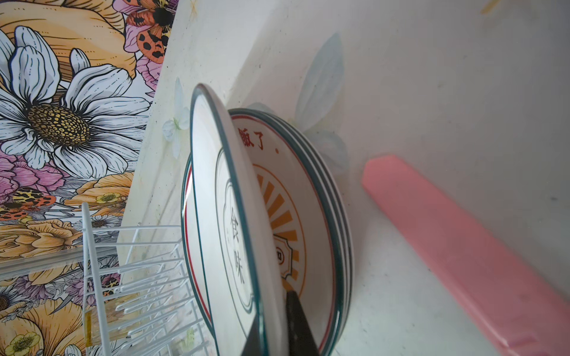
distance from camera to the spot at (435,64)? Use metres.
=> 0.097 metres
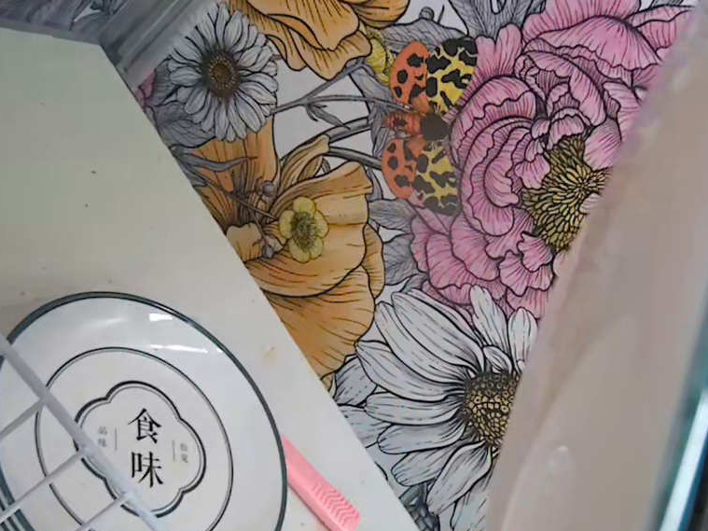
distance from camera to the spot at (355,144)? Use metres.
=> 0.671 metres
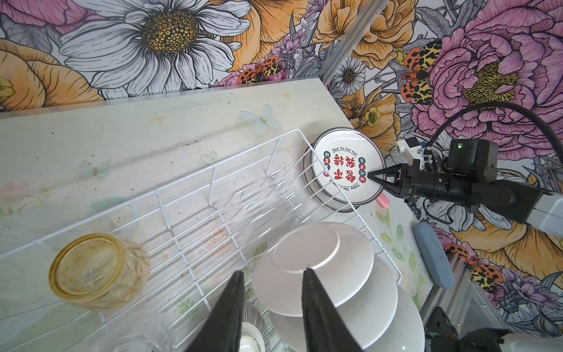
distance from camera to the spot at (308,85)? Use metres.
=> 0.707 metres
